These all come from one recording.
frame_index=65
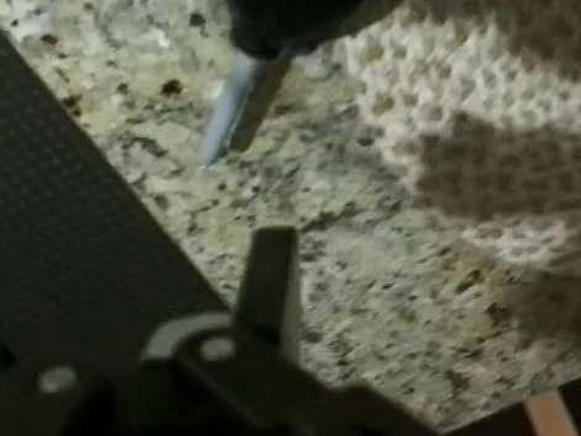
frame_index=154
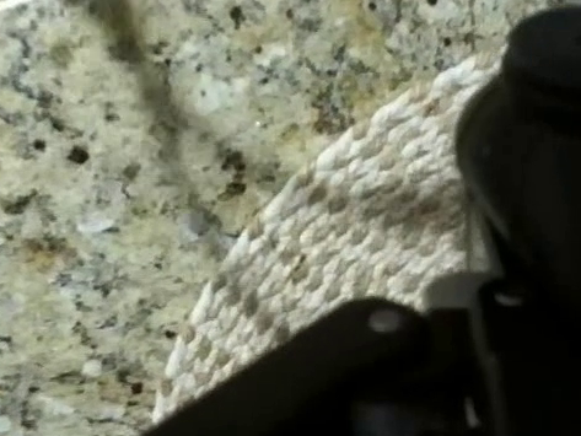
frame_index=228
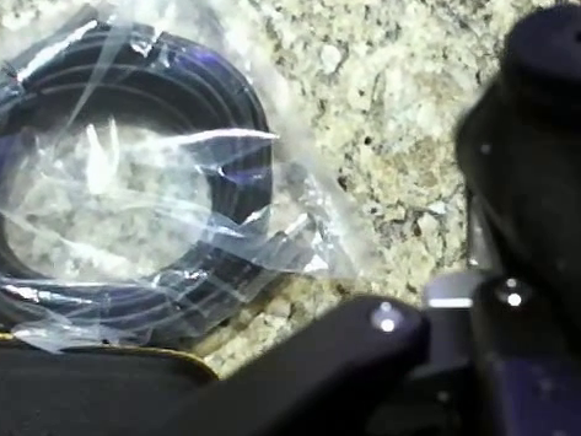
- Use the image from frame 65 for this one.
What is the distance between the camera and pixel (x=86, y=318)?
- It's roughly 187.2 centimeters from the lens.
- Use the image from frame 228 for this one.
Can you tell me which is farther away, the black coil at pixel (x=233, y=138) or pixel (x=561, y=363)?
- That would be the black coil at pixel (x=233, y=138).
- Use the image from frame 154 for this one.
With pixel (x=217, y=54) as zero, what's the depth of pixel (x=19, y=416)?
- Depth difference is 6.0 centimeters.
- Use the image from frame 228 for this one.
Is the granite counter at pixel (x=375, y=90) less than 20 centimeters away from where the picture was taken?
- Nope
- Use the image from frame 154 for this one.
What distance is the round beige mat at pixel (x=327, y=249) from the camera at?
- The camera is 33.0 centimeters from the round beige mat at pixel (x=327, y=249).
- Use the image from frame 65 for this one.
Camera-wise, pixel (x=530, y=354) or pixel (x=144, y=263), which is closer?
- Pixel (x=530, y=354) is nearer.
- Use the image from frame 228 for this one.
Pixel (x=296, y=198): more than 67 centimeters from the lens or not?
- Nope
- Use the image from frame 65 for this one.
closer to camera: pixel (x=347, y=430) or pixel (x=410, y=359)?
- Pixel (x=347, y=430), it seems.
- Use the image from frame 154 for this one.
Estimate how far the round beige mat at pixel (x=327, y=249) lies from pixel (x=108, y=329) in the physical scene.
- The distance is about 8.4 centimeters.
